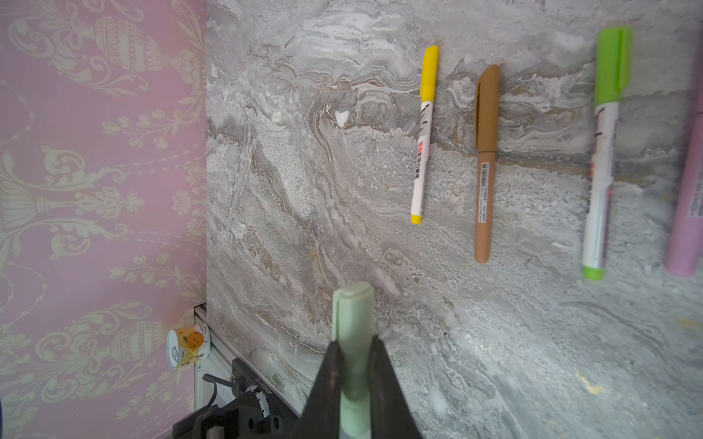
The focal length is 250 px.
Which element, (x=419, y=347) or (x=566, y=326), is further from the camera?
(x=419, y=347)

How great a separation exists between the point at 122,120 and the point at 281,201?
1.234ft

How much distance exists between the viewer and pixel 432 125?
0.220 metres

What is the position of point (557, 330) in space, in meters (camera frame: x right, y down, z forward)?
(0.142, 0.076, 0.172)

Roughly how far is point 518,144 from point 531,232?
61mm

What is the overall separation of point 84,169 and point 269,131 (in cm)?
35.9

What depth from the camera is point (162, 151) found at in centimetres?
52.1

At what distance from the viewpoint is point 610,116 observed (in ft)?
0.471

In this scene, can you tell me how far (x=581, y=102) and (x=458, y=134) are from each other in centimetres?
7.7

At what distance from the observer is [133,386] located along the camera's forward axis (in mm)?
537

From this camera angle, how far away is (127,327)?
51.5 centimetres

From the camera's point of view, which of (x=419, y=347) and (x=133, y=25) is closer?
(x=419, y=347)

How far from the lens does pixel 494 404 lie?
7.87 inches

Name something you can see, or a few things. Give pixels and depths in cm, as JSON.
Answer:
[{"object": "small can", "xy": [188, 346], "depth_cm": 51.9}, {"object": "pale green pen cap", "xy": [353, 315], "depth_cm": 8.7}]

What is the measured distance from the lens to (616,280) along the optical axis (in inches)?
6.02

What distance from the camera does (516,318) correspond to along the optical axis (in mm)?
187

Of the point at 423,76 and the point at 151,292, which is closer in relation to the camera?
the point at 423,76

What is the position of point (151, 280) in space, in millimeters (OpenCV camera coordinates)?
(-441, 134, 535)
